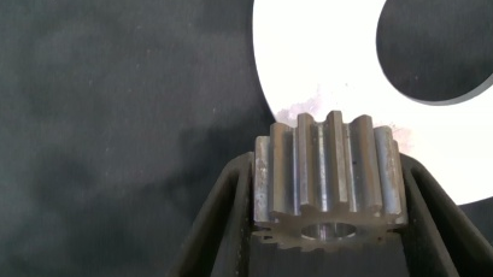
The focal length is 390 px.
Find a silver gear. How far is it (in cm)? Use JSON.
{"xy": [329, 190], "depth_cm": 9.5}
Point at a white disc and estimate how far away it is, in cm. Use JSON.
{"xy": [485, 146], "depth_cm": 15.3}
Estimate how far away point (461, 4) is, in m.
0.136
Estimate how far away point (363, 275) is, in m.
0.189
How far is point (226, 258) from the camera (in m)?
0.081
